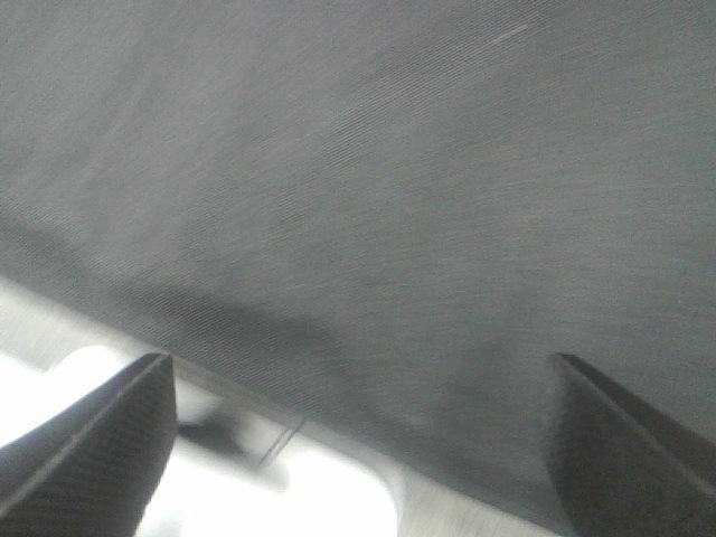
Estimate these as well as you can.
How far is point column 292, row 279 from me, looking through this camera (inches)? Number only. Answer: 12.8
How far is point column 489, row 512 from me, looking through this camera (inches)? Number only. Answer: 11.2
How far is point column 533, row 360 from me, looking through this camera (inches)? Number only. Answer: 11.7
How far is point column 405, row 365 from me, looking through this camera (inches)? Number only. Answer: 12.1
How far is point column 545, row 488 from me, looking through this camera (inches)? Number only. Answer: 11.1
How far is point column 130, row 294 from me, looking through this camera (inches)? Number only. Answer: 13.3
